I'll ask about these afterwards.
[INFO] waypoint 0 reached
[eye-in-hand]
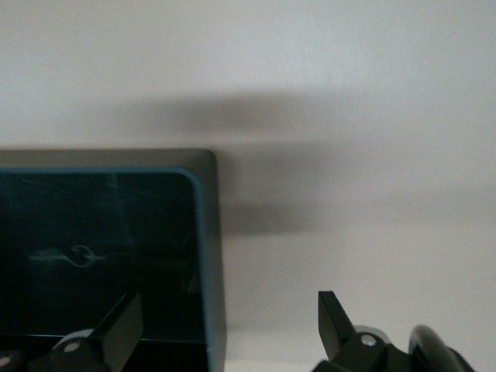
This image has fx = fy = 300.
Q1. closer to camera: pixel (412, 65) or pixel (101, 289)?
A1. Measured from the camera, the closer of pixel (412, 65) and pixel (101, 289) is pixel (412, 65).

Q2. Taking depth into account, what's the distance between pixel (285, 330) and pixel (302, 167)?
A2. In the real scene, pixel (285, 330) and pixel (302, 167) are separated by 18.3 centimeters, point to point.

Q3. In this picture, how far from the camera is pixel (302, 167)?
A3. The distance between the camera and pixel (302, 167) comes out to 26.8 centimeters.

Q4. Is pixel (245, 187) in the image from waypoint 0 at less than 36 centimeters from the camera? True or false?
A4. True.

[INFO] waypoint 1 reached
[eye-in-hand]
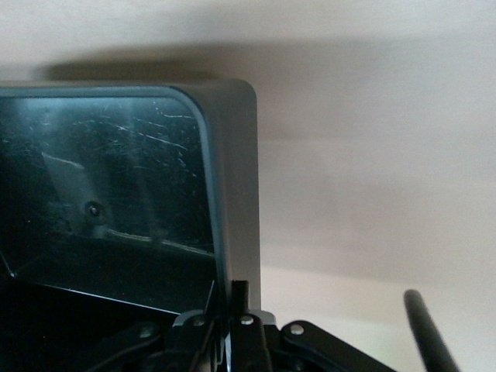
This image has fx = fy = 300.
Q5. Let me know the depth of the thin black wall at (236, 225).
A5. The thin black wall at (236, 225) lies at roughly 14.9 centimeters from the camera.

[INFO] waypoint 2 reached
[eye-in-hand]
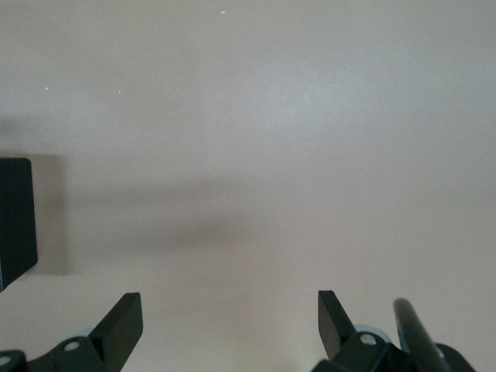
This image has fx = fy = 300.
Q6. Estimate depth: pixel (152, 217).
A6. Pixel (152, 217) has a depth from the camera of 59.8 centimeters.

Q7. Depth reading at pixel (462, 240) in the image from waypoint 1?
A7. The estimated depth of pixel (462, 240) in the image from waypoint 1 from the camera is 29.4 centimeters.

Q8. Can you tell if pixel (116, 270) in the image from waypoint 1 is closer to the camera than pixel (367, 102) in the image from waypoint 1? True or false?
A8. False.

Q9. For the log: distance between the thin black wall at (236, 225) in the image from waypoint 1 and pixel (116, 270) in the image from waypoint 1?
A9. Taking depth into account, the thin black wall at (236, 225) in the image from waypoint 1 and pixel (116, 270) in the image from waypoint 1 are 20.1 centimeters apart.

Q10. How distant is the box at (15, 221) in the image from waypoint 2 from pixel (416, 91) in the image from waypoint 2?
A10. The straight-line distance between pixel (416, 91) in the image from waypoint 2 and the box at (15, 221) in the image from waypoint 2 is 77.4 centimeters.

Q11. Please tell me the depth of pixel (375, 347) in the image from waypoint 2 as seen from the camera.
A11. The distance between the camera and pixel (375, 347) in the image from waypoint 2 comes out to 10.0 centimeters.

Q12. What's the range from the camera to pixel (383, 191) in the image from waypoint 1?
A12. The camera is separated from pixel (383, 191) in the image from waypoint 1 by 28.6 centimeters.

